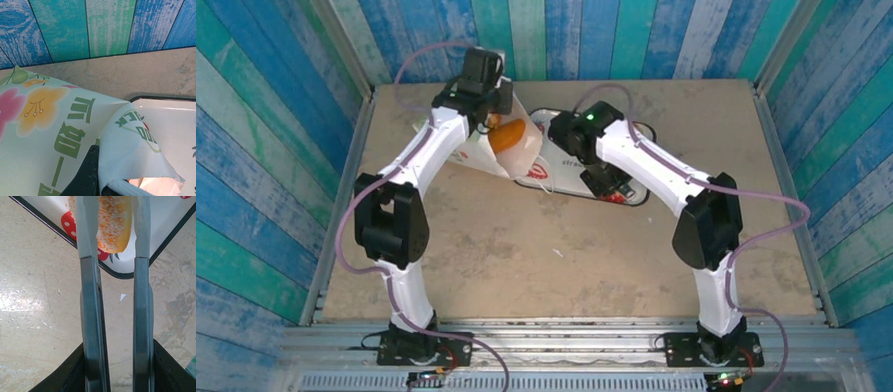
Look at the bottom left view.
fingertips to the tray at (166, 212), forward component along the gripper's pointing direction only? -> Approx. 18.1 cm.
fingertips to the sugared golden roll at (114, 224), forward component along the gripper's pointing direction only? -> Approx. 9.1 cm.
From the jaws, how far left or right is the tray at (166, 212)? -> Just about 6.5 cm right.
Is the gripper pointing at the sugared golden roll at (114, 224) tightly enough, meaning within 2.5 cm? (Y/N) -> N
